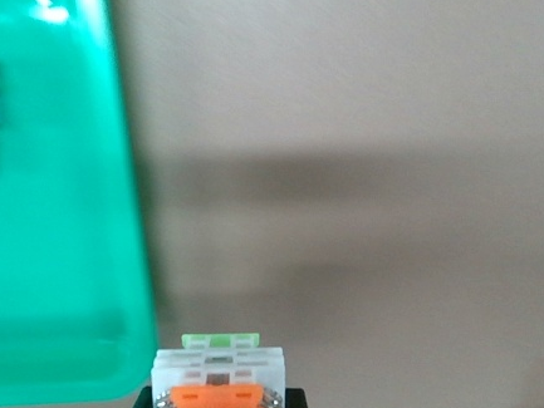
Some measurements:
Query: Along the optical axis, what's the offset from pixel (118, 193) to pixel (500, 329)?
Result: 0.060 metres
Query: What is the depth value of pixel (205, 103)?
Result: 0.267 metres
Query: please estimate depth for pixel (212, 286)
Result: 0.295 metres
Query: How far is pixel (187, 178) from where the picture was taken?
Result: 0.277 metres
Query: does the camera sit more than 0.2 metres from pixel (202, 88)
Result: Yep
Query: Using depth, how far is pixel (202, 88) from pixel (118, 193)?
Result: 0.072 metres
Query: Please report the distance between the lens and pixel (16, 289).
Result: 0.291 metres
